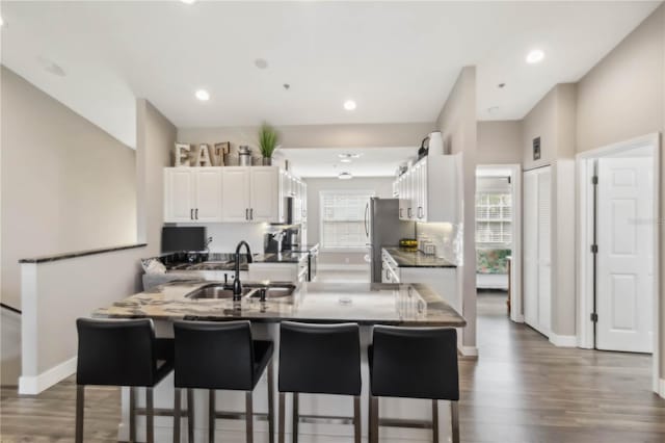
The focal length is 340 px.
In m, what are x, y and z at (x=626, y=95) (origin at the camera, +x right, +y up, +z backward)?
(2.66, 1.14, -3.10)

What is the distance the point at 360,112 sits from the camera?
4.68 meters

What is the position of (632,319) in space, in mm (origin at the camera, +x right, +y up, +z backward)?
(3192, -1046, -3639)

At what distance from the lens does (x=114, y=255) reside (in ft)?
12.7

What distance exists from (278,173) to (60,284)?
2.73 meters

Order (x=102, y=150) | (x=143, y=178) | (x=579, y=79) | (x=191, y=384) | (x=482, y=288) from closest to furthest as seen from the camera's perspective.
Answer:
(x=191, y=384) < (x=579, y=79) < (x=143, y=178) < (x=102, y=150) < (x=482, y=288)

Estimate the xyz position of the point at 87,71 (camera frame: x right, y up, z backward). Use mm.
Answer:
(-2751, 1688, -3842)

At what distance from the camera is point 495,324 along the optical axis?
462 centimetres

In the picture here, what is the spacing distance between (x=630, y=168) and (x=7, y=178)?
6.96 metres

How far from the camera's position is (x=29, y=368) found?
2.87 m

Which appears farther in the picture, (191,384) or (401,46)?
(401,46)

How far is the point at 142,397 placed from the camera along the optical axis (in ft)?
7.19

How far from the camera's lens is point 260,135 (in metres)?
5.02

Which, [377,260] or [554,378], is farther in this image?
[377,260]

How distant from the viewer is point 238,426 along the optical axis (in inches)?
84.3

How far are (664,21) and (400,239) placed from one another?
402cm

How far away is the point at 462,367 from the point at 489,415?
798 mm

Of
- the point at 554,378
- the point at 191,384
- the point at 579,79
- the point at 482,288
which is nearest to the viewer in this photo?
the point at 191,384

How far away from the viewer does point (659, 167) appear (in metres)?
2.76

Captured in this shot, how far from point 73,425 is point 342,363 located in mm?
2110

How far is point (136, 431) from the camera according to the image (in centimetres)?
218

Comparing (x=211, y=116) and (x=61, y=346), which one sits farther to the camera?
(x=211, y=116)

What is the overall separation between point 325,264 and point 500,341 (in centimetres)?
537
